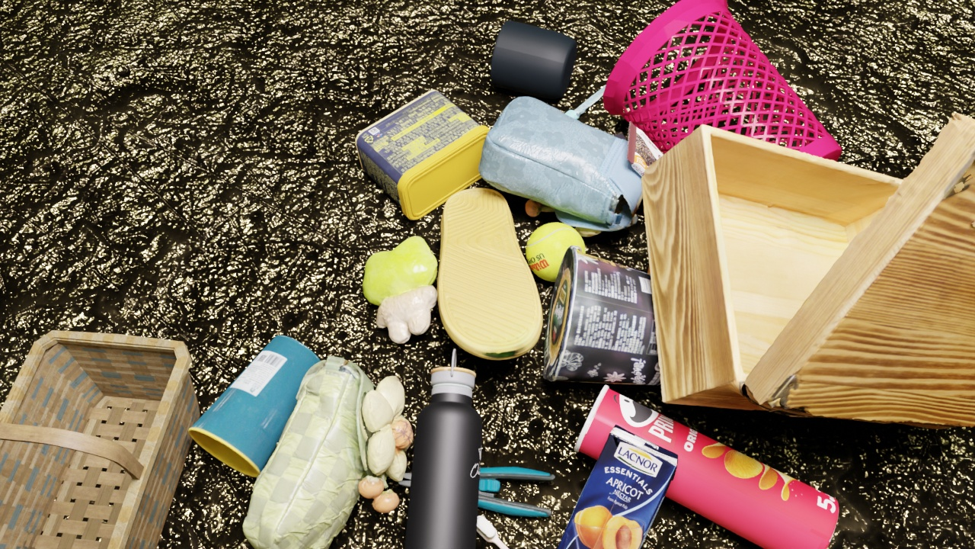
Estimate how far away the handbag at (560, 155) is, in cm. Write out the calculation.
Edges: (490, 128), (638, 204)
True span: about 18.9 cm
Span in pixels = sqrt((638 - 490)^2 + (204 - 128)^2) = 166 px
Focal length: about 700 px
Depth = focal length * true span / span in pixels = 700 * 18.9 / 166 = 79.7 cm
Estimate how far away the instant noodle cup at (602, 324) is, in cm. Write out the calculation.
Edges: (575, 246), (575, 381)
True span: about 13.2 cm
Span in pixels = 381 - 246 = 135 px
Depth = focal length * true span / span in pixels = 700 * 13.2 / 135 = 68.4 cm
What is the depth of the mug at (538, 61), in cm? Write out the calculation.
Edges: (493, 49), (572, 70)
True span: about 10.9 cm
Span in pixels = sqrt((572 - 493)^2 + (70 - 49)^2) = 82 px
Depth = focal length * true span / span in pixels = 700 * 10.9 / 82 = 93.0 cm
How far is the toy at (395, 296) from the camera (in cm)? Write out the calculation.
Edges: (405, 239), (405, 342)
True span: about 11.1 cm
Span in pixels = 342 - 239 = 103 px
Depth = focal length * true span / span in pixels = 700 * 11.1 / 103 = 75.4 cm
